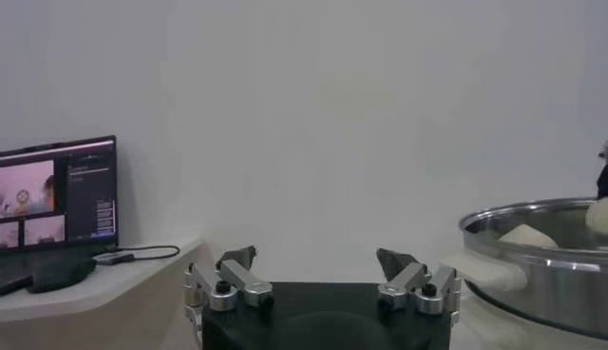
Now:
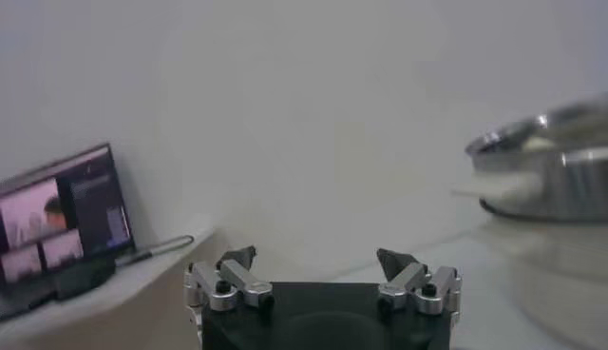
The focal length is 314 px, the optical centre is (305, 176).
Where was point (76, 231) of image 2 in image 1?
[62, 216]
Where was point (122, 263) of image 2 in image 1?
[102, 262]
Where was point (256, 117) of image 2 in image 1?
[264, 141]
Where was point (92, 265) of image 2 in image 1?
[72, 258]
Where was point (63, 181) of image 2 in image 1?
[60, 164]
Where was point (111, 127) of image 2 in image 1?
[121, 122]
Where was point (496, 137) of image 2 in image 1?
[488, 213]
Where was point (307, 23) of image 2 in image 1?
[331, 64]
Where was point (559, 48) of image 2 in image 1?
[561, 137]
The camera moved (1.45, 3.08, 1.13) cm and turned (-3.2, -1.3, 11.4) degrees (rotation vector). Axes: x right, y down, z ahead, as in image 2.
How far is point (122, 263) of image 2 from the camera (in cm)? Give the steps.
Match in image 1: (102, 262)
Lens distortion: small
Corrected for the turn = (102, 262) rotated by (3.2, 1.3, -11.4) degrees = (134, 279)
Disparity in y = 279 - 263 = 16 px
Pixels from centre = 279 - 176 = 103 px
Depth = (focal length * move down - pixels from centre * move ahead) / disparity = (314 * 3.08 - 103 * 1.13) / 16 = (967.12 - 116.39) / 16 = 850.73 / 16 = 53.2 cm
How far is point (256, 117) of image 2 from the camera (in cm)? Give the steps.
Match in image 1: (264, 141)
Lens distortion: small
Corrected for the turn = (264, 141) rotated by (3.2, 1.3, -11.4) degrees = (263, 132)
Disparity in y = 132 - 117 = 15 px
Pixels from centre = 132 - 176 = -44 px
Depth = (focal length * move down - pixels from centre * move ahead) / disparity = (314 * 3.08 - (-44) * 1.13) / 15 = (967.12 - (-49.72)) / 15 = 1016.84 / 15 = 67.8 cm
